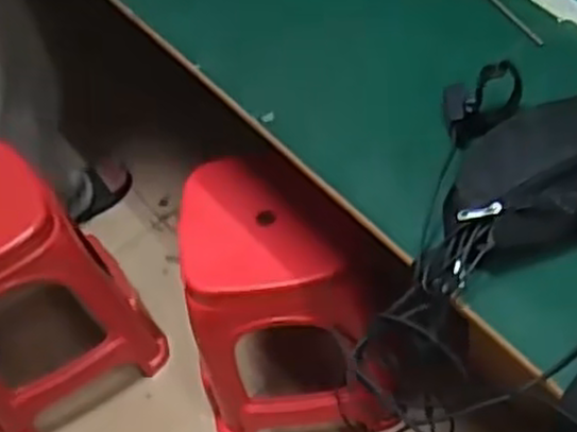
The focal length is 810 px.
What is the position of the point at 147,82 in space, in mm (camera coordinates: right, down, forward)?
(-295, -284, 1881)

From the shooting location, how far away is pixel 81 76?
1882 millimetres

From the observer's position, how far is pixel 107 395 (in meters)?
1.620

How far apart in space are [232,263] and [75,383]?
0.521 m

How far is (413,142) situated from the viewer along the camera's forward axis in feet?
3.009

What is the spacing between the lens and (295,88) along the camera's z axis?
1.043m

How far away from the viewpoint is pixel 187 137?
1908 mm

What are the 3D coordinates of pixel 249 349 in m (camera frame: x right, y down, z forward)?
(-0.072, 0.260, 1.582)

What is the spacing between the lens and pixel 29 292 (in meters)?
1.656

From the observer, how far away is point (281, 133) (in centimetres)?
97.7

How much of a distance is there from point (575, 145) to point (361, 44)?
1.269 feet

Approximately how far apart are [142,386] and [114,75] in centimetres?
68.4

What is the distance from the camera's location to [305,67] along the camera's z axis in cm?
107.8

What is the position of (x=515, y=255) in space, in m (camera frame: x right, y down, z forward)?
(0.235, 0.040, 0.816)

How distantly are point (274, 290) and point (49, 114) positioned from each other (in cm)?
75.2

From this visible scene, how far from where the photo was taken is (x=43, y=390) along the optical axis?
61.60 inches

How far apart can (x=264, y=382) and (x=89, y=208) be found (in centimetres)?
61.0

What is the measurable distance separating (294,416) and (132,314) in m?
0.389
